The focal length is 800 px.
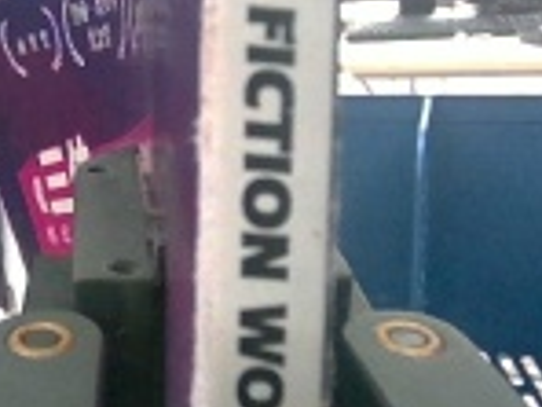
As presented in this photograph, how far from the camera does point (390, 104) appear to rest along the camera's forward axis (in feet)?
1.289

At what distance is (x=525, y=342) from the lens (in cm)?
43.3

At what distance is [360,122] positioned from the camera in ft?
1.318

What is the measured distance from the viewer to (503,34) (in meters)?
1.615

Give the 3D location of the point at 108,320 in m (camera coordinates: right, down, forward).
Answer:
(-0.017, 0.012, 0.079)

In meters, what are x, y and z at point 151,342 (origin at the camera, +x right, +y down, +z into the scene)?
(-0.012, 0.014, 0.080)

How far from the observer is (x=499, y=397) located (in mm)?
71

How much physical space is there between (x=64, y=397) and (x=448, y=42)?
5.328 ft

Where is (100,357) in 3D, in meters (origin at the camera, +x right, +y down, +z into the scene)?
(-0.015, 0.014, 0.070)

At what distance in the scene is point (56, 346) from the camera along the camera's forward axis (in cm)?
7.1

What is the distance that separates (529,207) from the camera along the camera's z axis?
0.410 meters

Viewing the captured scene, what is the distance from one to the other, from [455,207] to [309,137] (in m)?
0.369

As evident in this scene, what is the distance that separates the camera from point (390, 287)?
42.7 cm

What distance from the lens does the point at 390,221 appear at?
416mm

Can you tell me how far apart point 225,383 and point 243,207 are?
0.53 inches
